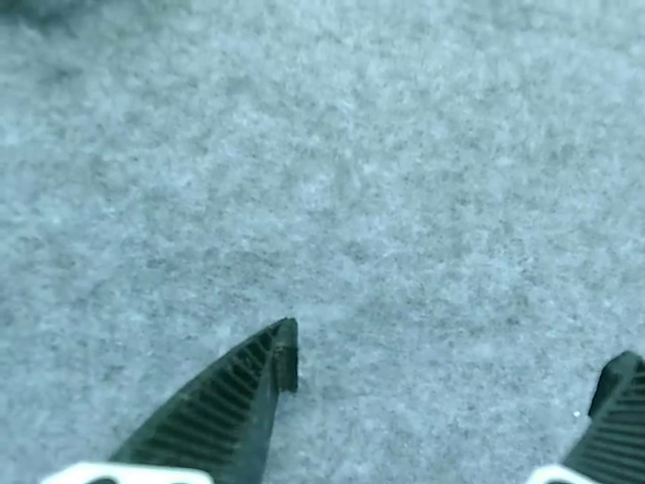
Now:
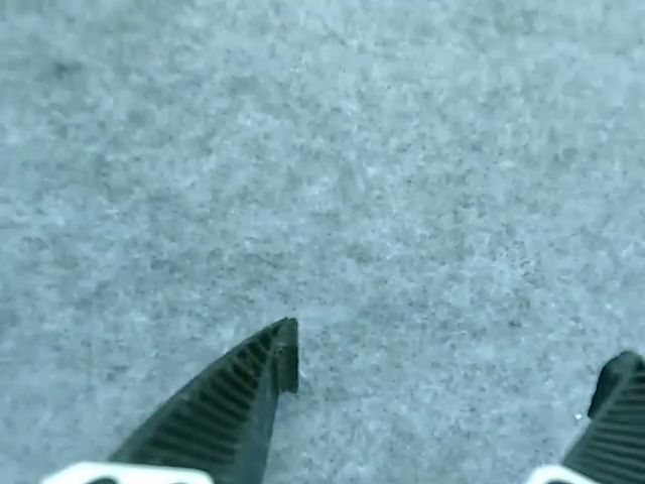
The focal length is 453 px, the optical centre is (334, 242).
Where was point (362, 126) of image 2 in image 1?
[358, 124]
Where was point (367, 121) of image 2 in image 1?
[363, 119]
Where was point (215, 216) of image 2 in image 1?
[211, 214]
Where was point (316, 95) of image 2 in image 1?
[312, 93]
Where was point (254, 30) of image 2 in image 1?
[249, 31]
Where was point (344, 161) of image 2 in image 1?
[340, 159]
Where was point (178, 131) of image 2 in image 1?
[175, 131]
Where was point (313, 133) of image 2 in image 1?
[309, 131]
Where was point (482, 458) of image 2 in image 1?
[480, 456]
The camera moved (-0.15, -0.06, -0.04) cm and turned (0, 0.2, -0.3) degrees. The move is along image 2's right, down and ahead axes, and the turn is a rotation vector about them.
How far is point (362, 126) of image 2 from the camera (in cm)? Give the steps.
In image 1: (358, 124)
Lens distortion: small
Without the rotation = (358, 124) rotated by (0, -0.2, 0.3) degrees = (357, 124)
Shift in x = 357 - 362 = -5 px, too small to triangulate
Depth by eye ≈ 13.3 cm
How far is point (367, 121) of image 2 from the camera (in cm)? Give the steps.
In image 1: (363, 119)
Lens distortion: small
Without the rotation = (363, 119) rotated by (0, -0.2, 0.3) degrees = (362, 119)
Shift in x = 362 - 367 = -5 px, too small to triangulate
Depth by eye ≈ 13.3 cm
